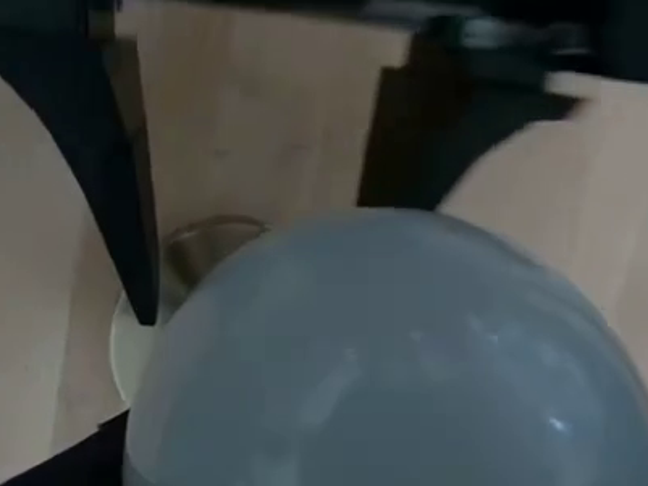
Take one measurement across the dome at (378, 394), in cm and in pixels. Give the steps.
True span ≈ 6.2 cm
Endpoints: (138, 394), (647, 394)
Span in the image = 647 - 138 = 509 px
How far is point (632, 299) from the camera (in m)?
0.271
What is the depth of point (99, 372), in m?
0.211
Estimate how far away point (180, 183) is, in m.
0.205
